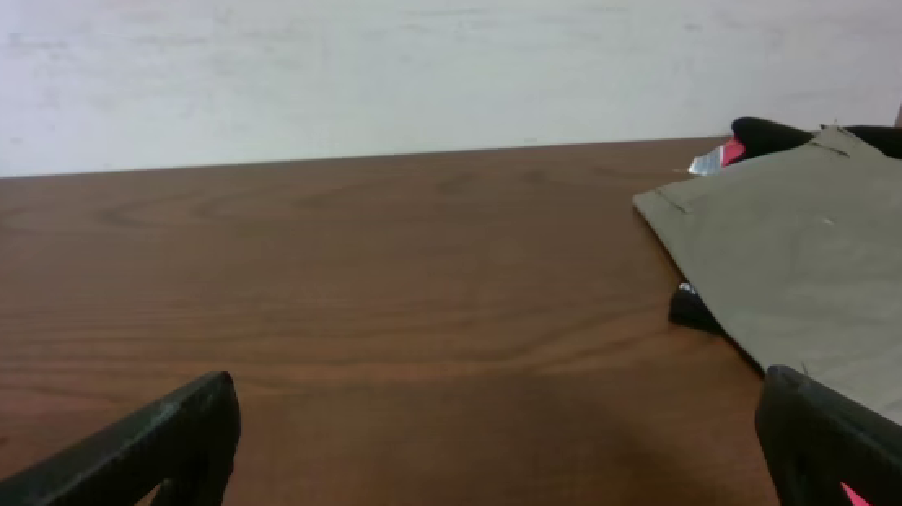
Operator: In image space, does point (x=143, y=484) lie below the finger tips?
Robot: Yes.
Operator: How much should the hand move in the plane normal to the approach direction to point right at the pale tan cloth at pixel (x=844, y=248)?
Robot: Right by 25.0 centimetres, then down by 10.4 centimetres.
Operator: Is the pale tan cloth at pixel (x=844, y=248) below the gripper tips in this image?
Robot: No.
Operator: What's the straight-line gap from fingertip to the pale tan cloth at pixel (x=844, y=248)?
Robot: About 37.9 centimetres.
